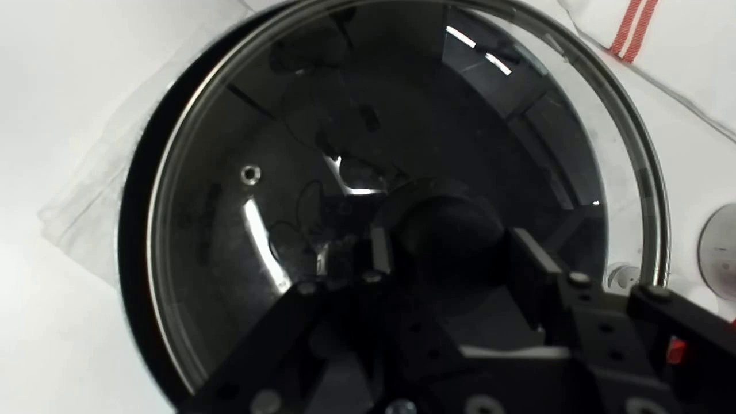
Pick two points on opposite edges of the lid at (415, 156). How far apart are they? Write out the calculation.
True size ≈ 24.1 cm
Opposite edges: (149, 217), (632, 107)
Size in the image = √((632 − 149)² + (217 − 107)²) = 495 px
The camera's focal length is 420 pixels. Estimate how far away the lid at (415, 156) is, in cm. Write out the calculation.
Distance from the camera = focal length × true size / size in the image = 420 × 24.1 / 495 = 20.4 cm
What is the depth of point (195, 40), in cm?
29.3
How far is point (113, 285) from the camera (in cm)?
28.5
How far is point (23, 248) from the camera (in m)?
0.274
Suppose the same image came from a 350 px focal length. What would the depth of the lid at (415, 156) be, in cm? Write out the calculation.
Distance from the camera = focal length × true size / size in the image = 350 × 24.1 / 495 = 17.0 cm
